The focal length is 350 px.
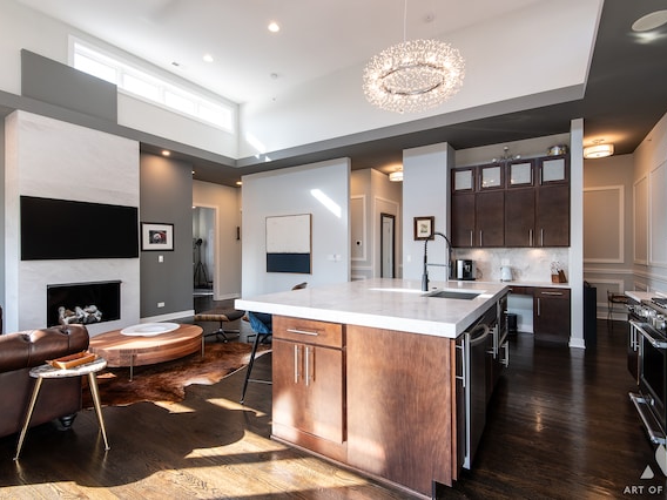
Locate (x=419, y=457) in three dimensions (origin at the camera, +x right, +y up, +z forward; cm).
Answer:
(44, -105, 177)

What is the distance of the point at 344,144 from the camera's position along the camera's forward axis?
20.0ft

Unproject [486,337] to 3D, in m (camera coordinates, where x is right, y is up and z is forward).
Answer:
(0.97, -0.55, 2.22)

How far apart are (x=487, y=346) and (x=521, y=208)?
375 cm

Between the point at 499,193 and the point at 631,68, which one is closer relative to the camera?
the point at 631,68

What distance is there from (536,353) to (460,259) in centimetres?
207

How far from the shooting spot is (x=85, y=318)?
203 inches

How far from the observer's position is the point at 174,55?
5731mm

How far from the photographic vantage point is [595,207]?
20.9 feet

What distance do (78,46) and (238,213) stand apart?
522 cm

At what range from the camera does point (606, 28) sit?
2.84m

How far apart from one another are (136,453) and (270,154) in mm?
5770

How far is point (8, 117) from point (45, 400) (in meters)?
4.34

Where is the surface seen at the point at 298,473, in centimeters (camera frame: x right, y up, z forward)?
(-20, -127, 199)

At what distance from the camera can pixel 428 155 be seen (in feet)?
19.6

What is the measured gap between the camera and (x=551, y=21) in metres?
4.30

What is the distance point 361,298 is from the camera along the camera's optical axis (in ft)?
8.08

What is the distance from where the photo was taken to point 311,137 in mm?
6508

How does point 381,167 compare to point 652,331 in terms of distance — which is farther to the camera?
point 381,167

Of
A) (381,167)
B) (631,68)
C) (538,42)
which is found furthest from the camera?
(381,167)

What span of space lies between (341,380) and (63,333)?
6.34 feet

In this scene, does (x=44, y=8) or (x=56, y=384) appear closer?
(x=56, y=384)

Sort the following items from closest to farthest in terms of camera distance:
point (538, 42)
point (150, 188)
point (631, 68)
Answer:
1. point (631, 68)
2. point (538, 42)
3. point (150, 188)
